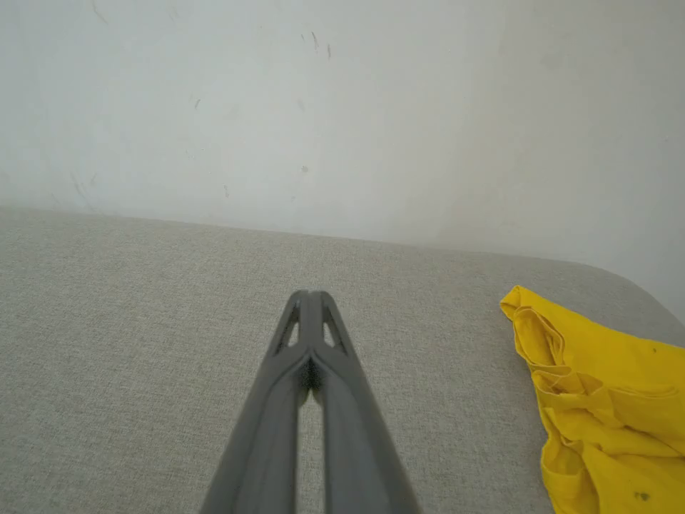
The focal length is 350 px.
**Question:** How far does the camera sit from the spot at pixel (126,169) (centimeters)? Leave out the unit.
**Answer:** 52.8

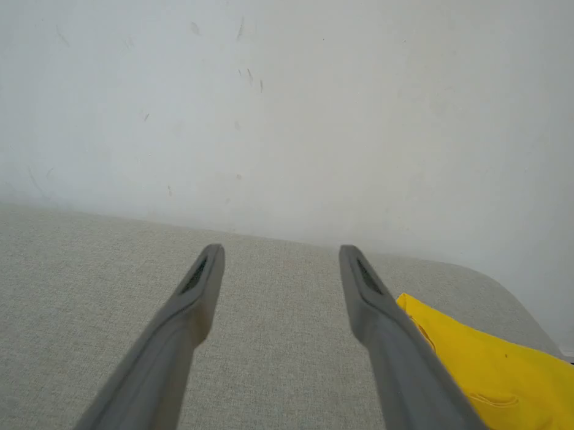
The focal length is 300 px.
**Question:** How far does the camera sit from the spot at pixel (426,37) (centimeters)? Leave out the unit.
**Answer:** 39.9

